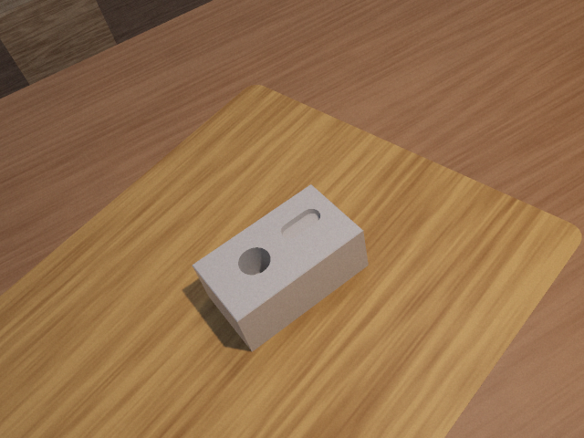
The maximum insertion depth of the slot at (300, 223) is 4mm.
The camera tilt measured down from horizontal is 50°.
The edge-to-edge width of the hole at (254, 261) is 18mm.
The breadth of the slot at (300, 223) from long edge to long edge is 11mm.
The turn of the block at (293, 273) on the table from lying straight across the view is 36°.
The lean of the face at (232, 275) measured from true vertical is 90°.
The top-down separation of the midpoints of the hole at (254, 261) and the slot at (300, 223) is 34mm.
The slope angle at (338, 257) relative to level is 90°.
